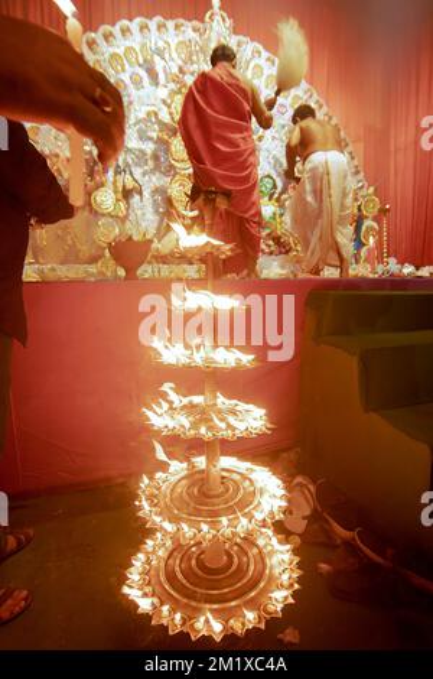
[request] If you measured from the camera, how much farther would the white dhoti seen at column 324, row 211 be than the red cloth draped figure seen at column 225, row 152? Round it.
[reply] 1.0 m
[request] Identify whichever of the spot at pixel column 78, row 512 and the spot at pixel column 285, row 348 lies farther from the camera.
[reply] the spot at pixel column 285, row 348
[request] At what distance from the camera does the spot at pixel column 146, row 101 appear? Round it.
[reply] 5.1 m
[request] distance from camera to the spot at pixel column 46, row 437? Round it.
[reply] 2.1 m
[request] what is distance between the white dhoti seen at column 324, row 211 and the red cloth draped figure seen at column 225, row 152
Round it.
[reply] 1.3 m
